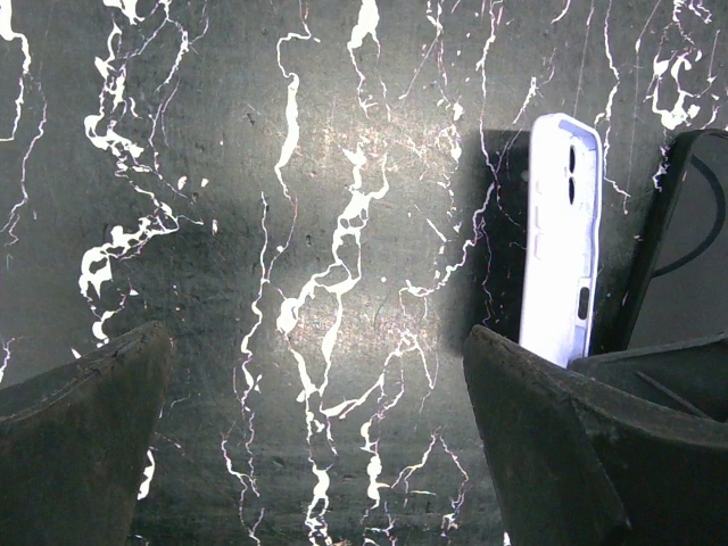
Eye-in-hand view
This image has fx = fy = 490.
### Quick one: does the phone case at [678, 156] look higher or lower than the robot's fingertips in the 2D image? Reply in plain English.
The phone case at [678, 156] is higher in the 2D image.

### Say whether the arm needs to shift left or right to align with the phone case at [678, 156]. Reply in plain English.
With respect to the fingers, the phone case at [678, 156] is located on the right.

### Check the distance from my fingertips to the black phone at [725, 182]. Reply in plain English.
The gap from the gripper tips to the black phone at [725, 182] is around 282 mm.

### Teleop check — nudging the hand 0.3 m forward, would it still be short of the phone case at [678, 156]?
No.

